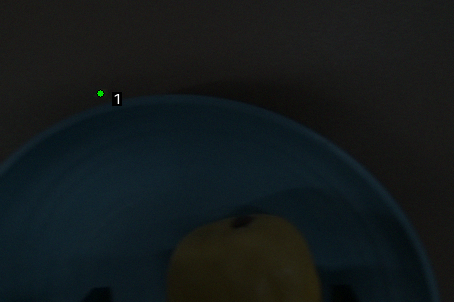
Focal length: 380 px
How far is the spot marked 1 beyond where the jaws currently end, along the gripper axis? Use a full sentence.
The along-axis distance from the fingertips to the spot marked 1 works out to 0.006 metres.

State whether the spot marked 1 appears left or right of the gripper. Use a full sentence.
To bring the tool in line with the spot marked 1, nudge it left.

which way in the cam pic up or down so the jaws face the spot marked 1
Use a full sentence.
Per the wrist feed, pointing the jaws at the spot marked 1 needs a move up.

